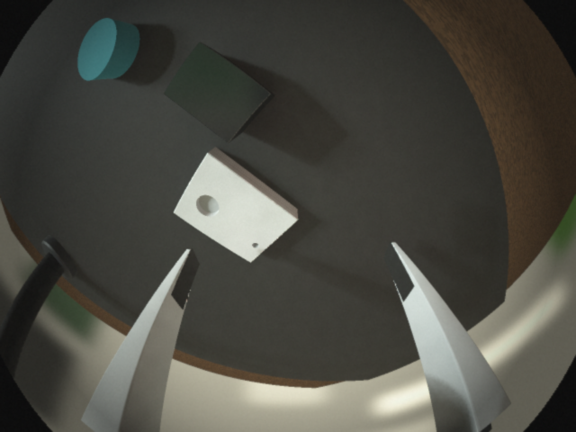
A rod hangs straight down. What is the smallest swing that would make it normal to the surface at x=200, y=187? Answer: 0°
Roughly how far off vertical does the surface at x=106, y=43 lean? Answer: 90°
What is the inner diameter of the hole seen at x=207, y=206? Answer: 16 mm
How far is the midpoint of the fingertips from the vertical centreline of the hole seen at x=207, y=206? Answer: 54 mm
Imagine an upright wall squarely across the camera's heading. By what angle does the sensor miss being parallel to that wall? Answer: 57°
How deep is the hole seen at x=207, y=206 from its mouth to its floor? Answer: 5 mm
